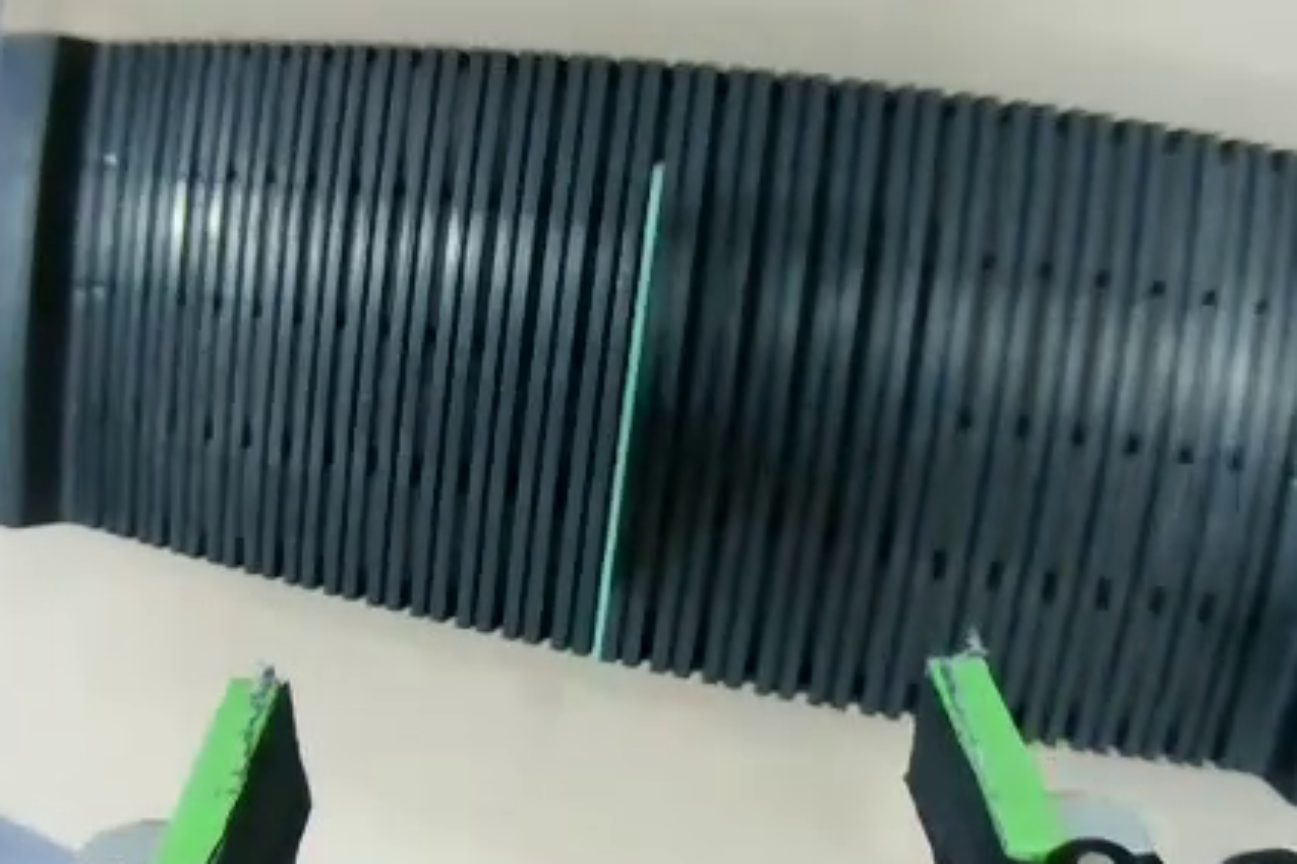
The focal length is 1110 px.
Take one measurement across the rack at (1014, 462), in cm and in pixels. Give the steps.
True size ~ 17.8 cm
Edges: (668, 673), (770, 74)
Apparent size = sqrt((770 - 668)**2 + (673 - 74)**2) = 608 px
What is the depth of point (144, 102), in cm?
35.4
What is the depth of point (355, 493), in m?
0.34
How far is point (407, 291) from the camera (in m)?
0.33
